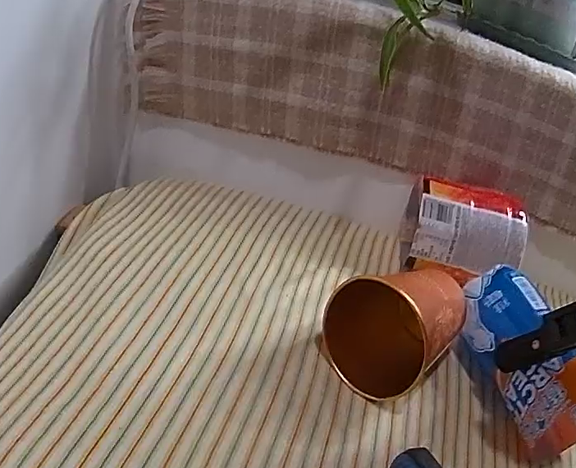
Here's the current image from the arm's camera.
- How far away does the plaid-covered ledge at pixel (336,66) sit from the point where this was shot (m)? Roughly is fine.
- 0.41 m
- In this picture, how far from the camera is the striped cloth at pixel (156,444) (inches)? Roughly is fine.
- 9 in
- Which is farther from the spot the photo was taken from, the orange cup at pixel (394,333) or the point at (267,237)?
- The point at (267,237)
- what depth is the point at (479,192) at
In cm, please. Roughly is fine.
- 40 cm
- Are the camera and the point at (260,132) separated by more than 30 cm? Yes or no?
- Yes
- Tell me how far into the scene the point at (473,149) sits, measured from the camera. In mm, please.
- 421 mm
